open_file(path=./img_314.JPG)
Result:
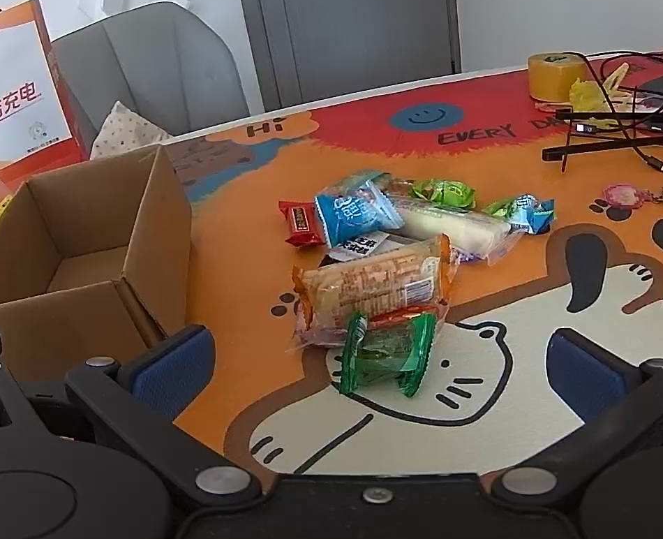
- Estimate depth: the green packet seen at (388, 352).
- approximately 12.4in
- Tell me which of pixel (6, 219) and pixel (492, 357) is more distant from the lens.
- pixel (6, 219)
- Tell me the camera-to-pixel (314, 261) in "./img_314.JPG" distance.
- approximately 17.6in
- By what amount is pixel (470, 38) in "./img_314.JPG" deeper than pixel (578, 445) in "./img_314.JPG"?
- approximately 73.4in
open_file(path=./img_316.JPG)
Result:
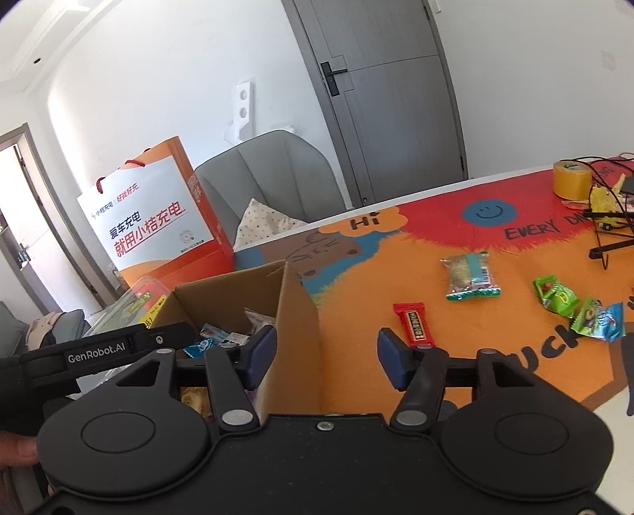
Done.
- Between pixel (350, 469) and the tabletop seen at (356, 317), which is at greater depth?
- the tabletop seen at (356, 317)
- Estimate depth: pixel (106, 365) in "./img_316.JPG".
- approximately 4.9in
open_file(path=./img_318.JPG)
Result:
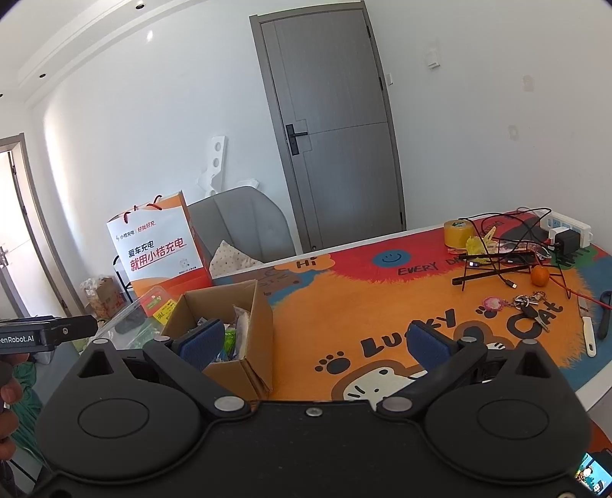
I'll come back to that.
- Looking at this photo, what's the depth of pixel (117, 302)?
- approximately 89.1in
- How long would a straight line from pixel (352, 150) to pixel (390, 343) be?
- approximately 73.7in
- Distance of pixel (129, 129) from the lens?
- approximately 70.4in
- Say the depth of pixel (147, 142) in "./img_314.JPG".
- approximately 41.8in
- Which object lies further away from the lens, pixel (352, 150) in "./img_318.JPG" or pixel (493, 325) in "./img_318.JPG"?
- pixel (352, 150) in "./img_318.JPG"
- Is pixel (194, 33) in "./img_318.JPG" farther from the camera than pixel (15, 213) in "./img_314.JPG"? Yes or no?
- yes
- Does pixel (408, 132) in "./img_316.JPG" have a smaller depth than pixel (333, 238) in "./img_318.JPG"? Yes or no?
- yes
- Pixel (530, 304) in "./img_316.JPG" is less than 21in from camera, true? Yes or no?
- yes
